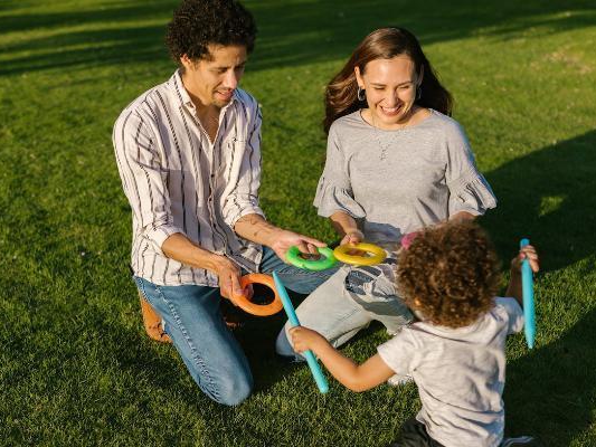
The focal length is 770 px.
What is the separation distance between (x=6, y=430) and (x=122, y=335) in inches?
40.3

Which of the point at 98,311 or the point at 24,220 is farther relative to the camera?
the point at 24,220

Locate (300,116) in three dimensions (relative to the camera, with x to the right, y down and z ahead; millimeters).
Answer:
(28, -1327, 9586)

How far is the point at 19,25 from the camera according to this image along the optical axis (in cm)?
1806

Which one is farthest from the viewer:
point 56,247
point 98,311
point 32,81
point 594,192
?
point 32,81

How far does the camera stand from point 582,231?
6.08 metres

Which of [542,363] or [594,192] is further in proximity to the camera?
[594,192]

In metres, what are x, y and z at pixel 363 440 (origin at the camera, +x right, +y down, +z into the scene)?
(0.33, 1.07, 3.81)

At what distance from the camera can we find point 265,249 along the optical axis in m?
4.84

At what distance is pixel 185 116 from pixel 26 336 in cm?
168

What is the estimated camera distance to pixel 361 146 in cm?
447

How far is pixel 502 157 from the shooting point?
789 cm

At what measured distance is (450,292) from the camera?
9.53 ft

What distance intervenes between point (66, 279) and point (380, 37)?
2.75 m

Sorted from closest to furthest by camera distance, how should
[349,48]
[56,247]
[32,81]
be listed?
[56,247]
[32,81]
[349,48]

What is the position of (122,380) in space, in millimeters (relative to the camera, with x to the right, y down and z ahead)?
(-960, 859, 4214)

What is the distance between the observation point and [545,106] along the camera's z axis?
9907 millimetres

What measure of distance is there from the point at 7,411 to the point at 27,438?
0.85 feet

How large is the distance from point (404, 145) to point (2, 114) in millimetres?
6963

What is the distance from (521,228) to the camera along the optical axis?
6197 millimetres

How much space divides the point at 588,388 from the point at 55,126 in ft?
23.0

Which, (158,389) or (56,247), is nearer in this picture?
(158,389)

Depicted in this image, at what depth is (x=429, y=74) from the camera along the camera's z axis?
180 inches
